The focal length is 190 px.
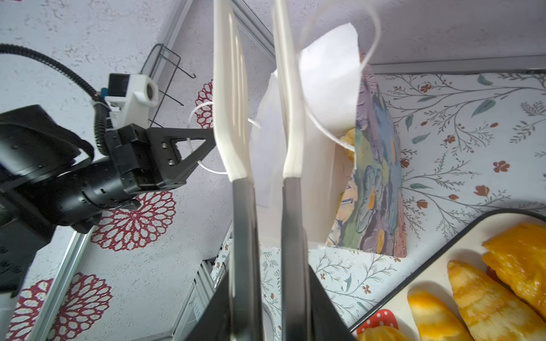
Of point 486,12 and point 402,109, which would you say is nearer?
point 486,12

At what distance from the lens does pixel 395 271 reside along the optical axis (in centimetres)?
32.6

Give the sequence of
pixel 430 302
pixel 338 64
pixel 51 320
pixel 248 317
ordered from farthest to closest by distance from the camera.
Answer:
pixel 51 320, pixel 430 302, pixel 338 64, pixel 248 317

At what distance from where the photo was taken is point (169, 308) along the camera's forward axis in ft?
2.29

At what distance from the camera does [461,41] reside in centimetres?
34.2

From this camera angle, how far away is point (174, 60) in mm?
467

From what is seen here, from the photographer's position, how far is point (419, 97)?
0.38 meters

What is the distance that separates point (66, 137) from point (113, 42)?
1.061 feet

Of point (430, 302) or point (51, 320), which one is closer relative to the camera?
point (430, 302)

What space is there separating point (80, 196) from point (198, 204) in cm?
44.3

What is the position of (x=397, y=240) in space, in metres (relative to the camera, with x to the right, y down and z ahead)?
(0.188, 0.102, 0.283)

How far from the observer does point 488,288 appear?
0.762 ft

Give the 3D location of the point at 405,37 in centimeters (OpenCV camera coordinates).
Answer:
(27.4, -24.6, 38.8)

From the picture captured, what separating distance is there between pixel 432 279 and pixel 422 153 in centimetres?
19.5

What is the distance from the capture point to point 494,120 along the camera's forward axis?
11.69 inches

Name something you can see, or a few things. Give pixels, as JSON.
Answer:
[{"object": "blades", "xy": [230, 118]}]

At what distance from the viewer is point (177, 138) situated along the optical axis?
9.21 inches

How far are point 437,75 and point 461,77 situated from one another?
37 mm
